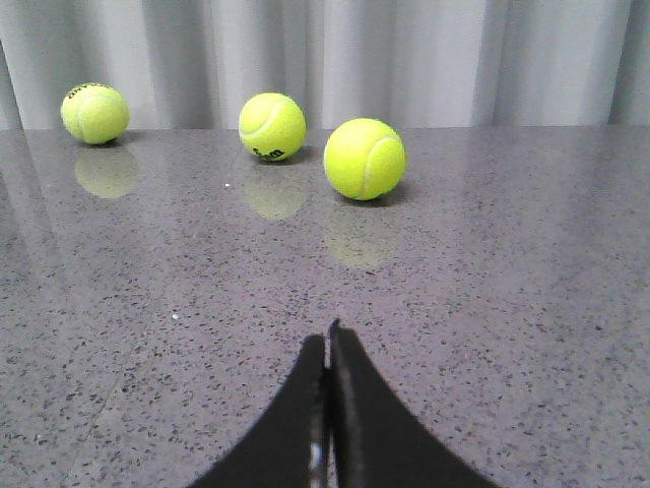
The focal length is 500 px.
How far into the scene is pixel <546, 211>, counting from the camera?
Around 399 millimeters.
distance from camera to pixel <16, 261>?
Around 326 millimeters.
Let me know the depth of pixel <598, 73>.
Around 613 millimeters.
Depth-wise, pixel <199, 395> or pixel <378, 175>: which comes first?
Pixel <199, 395>.
